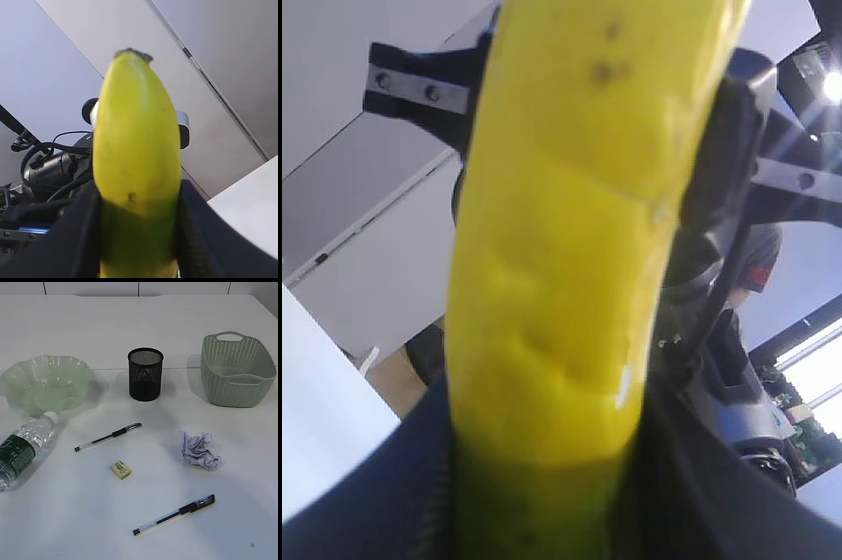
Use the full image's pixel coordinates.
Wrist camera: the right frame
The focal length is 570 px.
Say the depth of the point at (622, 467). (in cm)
9.1 cm
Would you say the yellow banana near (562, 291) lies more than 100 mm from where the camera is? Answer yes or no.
No
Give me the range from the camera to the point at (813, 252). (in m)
4.202 m
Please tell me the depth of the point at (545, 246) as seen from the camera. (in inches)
3.0 in
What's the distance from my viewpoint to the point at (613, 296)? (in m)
0.078 m
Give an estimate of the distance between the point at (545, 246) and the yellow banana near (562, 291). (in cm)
0.7 cm
